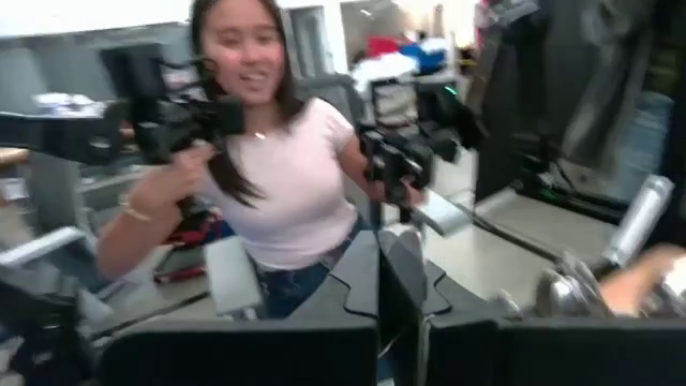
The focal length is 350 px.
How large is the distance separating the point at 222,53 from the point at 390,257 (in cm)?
59.1

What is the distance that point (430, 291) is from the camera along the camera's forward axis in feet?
0.219

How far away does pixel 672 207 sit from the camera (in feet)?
1.765

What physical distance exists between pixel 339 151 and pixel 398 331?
2.328ft

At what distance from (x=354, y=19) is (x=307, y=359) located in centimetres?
331.1

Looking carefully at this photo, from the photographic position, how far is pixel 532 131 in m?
0.709

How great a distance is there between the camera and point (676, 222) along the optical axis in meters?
0.546

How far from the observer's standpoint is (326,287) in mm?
69

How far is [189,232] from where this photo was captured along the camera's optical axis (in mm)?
2422

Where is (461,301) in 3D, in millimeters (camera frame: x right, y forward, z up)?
(22, 63, -20)

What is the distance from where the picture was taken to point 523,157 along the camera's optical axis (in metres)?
0.745

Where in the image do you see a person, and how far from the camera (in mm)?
[281,183], 733 mm

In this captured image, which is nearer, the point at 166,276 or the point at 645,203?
the point at 645,203

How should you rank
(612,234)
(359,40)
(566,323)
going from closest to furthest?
(566,323) → (612,234) → (359,40)

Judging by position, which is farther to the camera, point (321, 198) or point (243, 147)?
point (321, 198)

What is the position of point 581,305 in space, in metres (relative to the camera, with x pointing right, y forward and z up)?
(0.179, 0.256, -0.085)

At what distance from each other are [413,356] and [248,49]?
604mm

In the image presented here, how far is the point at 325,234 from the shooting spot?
0.837 meters
